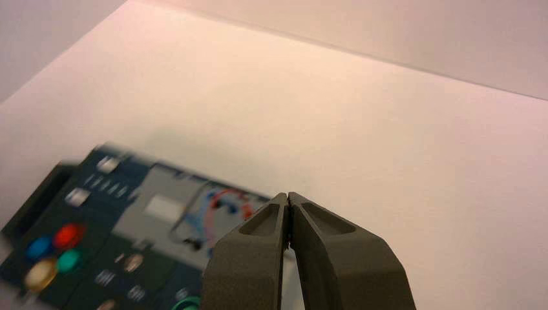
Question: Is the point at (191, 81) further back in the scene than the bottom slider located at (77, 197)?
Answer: yes

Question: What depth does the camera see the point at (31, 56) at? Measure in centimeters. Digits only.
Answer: 63.9

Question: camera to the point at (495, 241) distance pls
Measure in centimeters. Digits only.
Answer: 38.4

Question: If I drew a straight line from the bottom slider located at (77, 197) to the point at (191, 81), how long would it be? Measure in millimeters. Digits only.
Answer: 325

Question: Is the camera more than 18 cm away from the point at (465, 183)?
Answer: yes

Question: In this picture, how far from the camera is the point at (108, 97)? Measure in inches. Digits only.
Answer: 23.4

